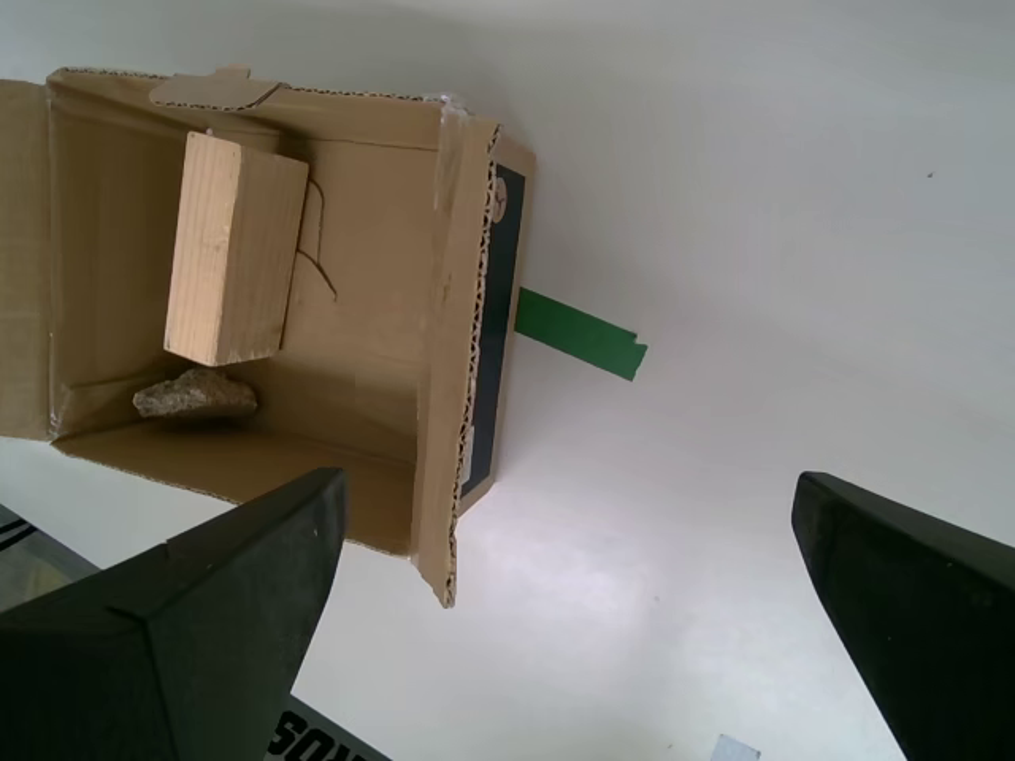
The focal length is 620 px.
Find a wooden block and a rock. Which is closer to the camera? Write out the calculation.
Wooden block: pixel (241, 194), depth ≈ 32.8 cm
Rock: pixel (202, 392), depth ≈ 37.6 cm
Comparison: 32.8 < 37.6
Closer: wooden block
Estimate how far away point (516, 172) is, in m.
0.319
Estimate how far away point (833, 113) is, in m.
0.299
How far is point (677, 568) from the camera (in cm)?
35.6
